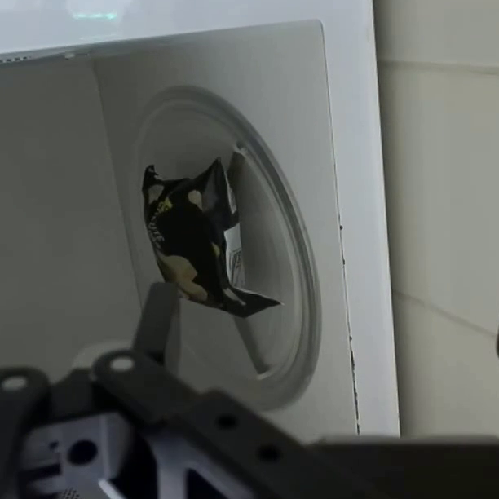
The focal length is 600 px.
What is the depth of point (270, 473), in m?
0.08
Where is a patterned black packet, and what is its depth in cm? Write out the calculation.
Pixel: (188, 237)
Opposite edges: (174, 178), (231, 313)
Size in pixels = sqrt((231 - 174)**2 + (313 - 178)**2) = 147 px
Physical size ~ 11.3 cm
Distance from the camera = focal length * physical size / size in pixels = 600 * 11.3 / 147 = 46.1 cm
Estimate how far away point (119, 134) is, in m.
0.62
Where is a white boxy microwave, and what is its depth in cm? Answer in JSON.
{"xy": [355, 147], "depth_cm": 36.5}
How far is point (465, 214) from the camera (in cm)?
35.9
